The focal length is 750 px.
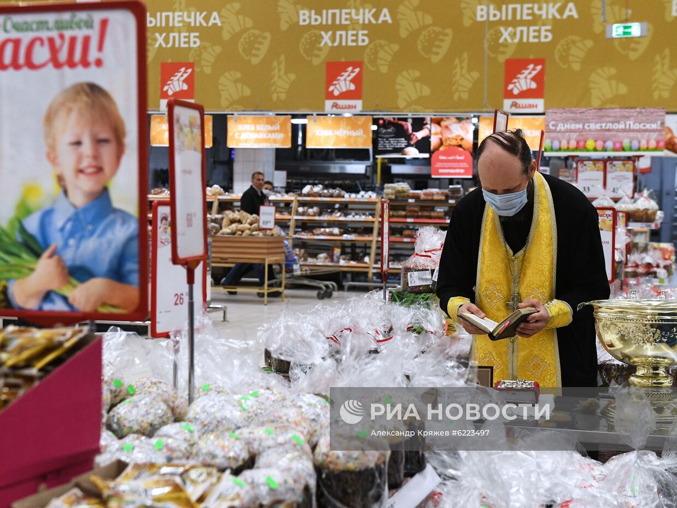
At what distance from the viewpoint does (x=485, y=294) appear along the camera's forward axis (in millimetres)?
2625

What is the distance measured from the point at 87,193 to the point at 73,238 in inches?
2.9

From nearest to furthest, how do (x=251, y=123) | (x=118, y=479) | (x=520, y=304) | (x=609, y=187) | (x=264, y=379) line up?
(x=118, y=479) < (x=264, y=379) < (x=520, y=304) < (x=609, y=187) < (x=251, y=123)

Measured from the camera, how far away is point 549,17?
23.4ft

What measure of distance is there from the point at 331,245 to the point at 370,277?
982 millimetres

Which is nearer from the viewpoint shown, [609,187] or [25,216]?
[25,216]

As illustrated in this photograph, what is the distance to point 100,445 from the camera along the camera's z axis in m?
1.25

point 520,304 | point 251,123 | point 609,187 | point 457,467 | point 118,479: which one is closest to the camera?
point 118,479

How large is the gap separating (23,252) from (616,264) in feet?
13.5

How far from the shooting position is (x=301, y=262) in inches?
500

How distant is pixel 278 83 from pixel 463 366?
6250mm

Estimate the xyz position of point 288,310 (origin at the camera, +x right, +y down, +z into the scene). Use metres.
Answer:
(-0.17, 0.19, 2.48)

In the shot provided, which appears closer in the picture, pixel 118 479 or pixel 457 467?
pixel 118 479

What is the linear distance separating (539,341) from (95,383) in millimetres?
1824

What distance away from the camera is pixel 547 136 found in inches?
268

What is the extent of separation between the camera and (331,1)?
7.41 m

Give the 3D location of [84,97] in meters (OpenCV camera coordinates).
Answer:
(-0.39, -0.24, 1.15)

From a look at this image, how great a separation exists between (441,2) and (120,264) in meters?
6.73

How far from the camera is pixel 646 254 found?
6.99 meters

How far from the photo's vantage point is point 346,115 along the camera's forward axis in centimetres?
1160

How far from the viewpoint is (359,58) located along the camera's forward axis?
753 centimetres

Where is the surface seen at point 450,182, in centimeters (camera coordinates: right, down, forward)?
(216, -139, 1454)

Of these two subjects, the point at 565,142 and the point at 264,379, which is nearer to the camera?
the point at 264,379
